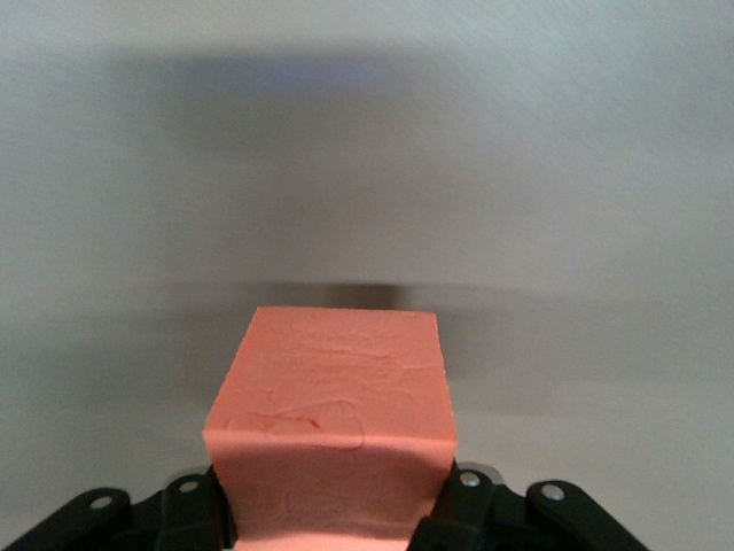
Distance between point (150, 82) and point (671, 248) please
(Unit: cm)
19.5 centimeters.
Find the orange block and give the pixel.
(333, 396)
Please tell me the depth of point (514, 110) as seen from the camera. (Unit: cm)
14.6 centimeters.
